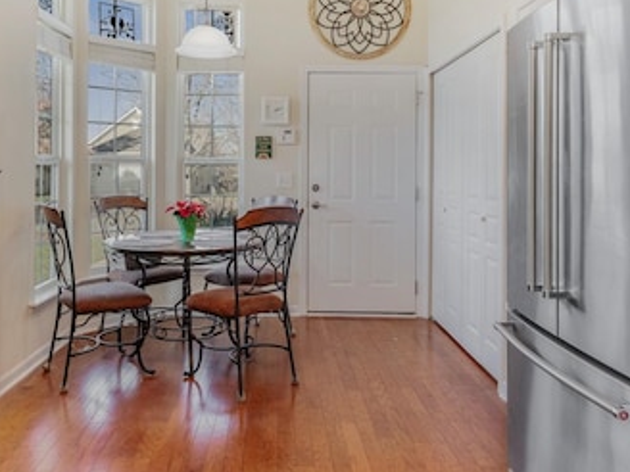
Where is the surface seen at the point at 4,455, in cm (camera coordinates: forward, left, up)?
(250, 133, -93)

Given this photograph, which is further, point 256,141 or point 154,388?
point 256,141

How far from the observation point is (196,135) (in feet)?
15.7

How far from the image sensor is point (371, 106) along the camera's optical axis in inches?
188

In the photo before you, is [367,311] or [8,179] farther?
[367,311]

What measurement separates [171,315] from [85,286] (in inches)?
50.7

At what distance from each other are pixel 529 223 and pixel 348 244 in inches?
113

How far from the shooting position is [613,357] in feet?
5.51

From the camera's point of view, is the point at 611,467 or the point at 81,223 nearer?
the point at 611,467

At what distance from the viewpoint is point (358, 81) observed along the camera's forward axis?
477cm

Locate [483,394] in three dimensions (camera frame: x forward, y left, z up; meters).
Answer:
(3.32, -0.90, -0.84)

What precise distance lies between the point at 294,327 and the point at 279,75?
204cm

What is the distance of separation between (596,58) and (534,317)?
906 millimetres

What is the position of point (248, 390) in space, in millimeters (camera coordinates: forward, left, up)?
(3277, 373, -836)

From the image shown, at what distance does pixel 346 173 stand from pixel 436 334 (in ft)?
4.72

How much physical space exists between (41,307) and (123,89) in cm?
182

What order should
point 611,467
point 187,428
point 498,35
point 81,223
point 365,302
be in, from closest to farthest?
point 611,467 → point 187,428 → point 498,35 → point 81,223 → point 365,302

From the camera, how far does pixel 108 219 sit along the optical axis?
4.27m

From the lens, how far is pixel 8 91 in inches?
121

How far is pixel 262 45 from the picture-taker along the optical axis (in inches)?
184

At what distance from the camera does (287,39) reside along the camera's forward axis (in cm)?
470

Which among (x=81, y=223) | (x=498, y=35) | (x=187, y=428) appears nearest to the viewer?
(x=187, y=428)

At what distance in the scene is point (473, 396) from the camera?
3295mm
